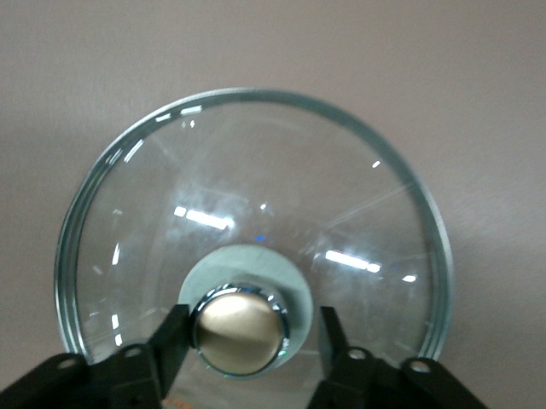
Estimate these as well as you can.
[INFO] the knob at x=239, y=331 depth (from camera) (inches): 5.7
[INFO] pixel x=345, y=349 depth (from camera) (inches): 4.6
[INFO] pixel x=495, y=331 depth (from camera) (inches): 8.2
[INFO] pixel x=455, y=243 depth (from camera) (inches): 8.0
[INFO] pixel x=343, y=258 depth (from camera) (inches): 8.0
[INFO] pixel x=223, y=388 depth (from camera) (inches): 8.3
